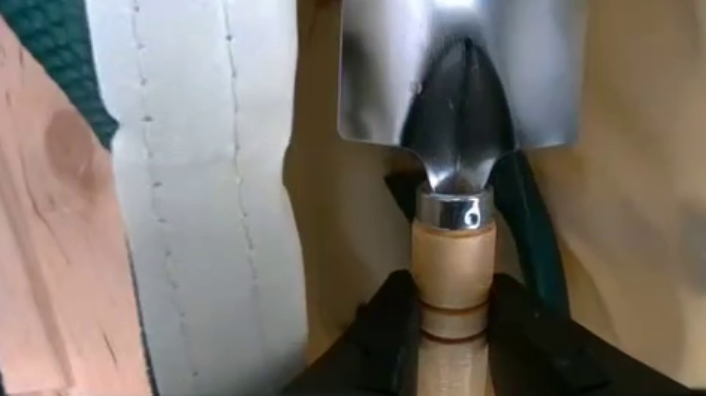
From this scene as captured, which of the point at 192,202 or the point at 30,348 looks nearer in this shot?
the point at 192,202

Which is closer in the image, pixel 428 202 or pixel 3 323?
pixel 428 202

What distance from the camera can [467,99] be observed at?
0.279ft

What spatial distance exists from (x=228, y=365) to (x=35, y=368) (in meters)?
0.20

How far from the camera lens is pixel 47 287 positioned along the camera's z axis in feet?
0.70

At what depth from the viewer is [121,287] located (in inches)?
8.39

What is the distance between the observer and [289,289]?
0.235ft

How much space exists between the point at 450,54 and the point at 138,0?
48 millimetres

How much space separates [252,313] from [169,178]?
22 mm

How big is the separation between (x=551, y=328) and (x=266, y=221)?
47 mm

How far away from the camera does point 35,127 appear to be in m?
0.20

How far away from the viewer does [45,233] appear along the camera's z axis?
0.21 meters

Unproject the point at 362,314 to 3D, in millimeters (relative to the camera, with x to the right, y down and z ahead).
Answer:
(2, 20, 82)

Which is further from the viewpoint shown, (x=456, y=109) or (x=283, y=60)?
(x=456, y=109)

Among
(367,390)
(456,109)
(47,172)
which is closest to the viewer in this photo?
(367,390)

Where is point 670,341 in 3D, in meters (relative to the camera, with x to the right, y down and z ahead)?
(0.079, 0.036, 0.111)

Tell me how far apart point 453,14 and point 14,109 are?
181 millimetres

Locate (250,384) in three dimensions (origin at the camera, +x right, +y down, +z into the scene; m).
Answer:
(-0.015, 0.028, 0.073)

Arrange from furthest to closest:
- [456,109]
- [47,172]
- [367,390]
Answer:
[47,172] > [456,109] > [367,390]

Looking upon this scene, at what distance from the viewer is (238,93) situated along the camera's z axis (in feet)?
0.21

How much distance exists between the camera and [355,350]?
69mm

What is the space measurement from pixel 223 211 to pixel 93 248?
0.550ft

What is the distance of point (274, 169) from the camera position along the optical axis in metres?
0.07
